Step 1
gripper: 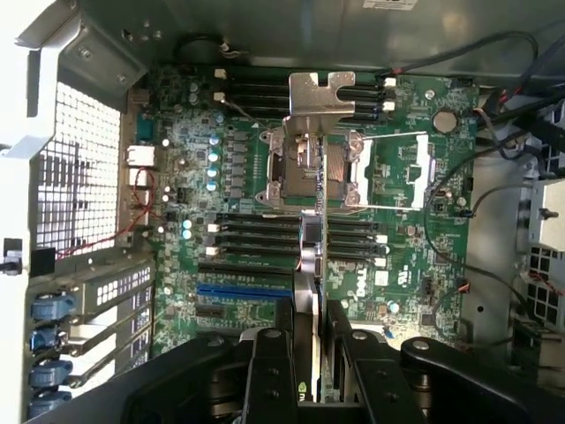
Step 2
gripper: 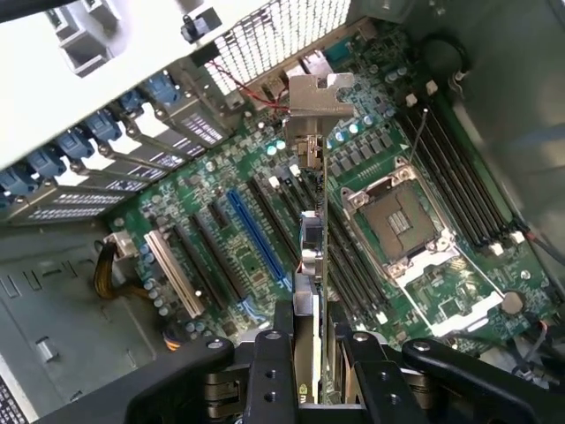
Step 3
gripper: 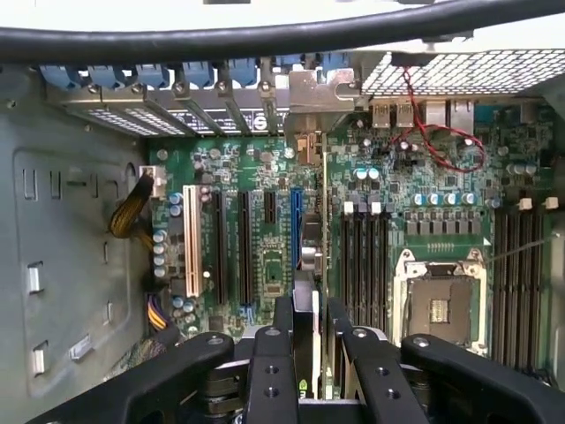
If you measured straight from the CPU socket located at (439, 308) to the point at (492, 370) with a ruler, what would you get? 20.8 cm
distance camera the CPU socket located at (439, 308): 27.9 cm
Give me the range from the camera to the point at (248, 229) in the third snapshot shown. 26.8 cm
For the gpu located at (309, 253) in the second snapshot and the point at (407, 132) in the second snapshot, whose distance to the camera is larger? The point at (407, 132) in the second snapshot
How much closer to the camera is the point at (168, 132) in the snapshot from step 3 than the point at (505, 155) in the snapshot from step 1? 4.4 cm
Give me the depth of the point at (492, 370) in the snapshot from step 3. 8.8 cm
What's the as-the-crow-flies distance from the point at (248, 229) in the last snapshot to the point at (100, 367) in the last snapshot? 13.2 cm
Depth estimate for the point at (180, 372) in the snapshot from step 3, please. 8.8 cm
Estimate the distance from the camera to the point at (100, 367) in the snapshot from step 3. 21.2 cm
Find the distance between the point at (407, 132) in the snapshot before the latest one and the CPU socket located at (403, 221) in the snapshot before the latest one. 7.9 cm
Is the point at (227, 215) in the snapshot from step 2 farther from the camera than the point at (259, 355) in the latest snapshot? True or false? True
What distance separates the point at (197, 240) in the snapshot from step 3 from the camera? 26.7 cm
